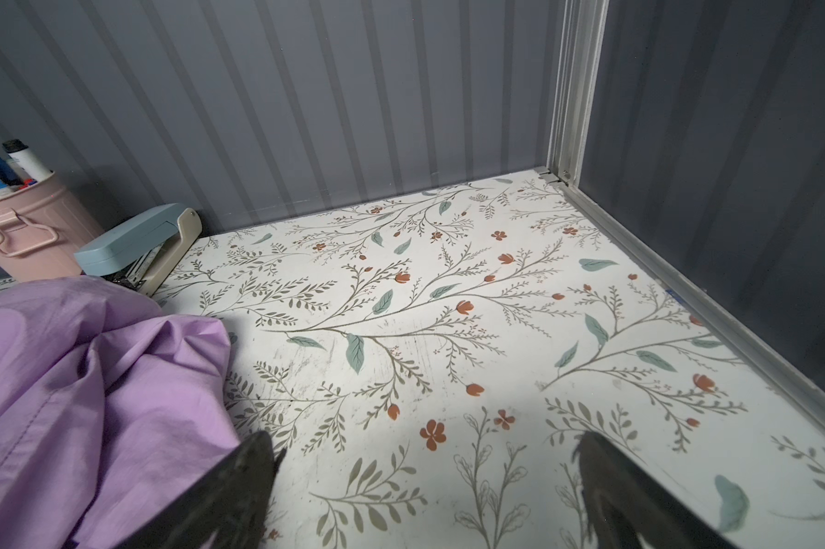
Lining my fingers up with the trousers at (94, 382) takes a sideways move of 23 centimetres left.
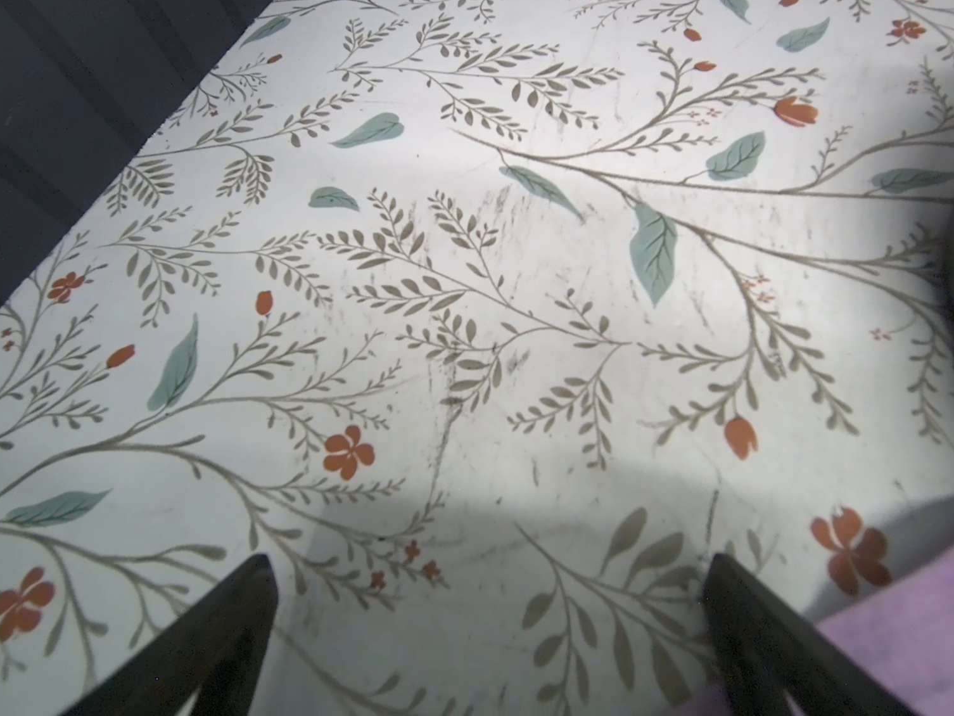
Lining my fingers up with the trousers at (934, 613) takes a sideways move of 10 centimetres right.
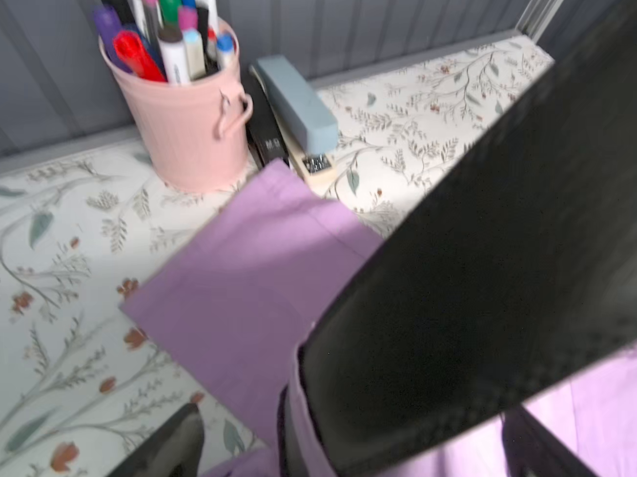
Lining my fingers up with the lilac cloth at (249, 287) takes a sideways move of 9 centimetres left.
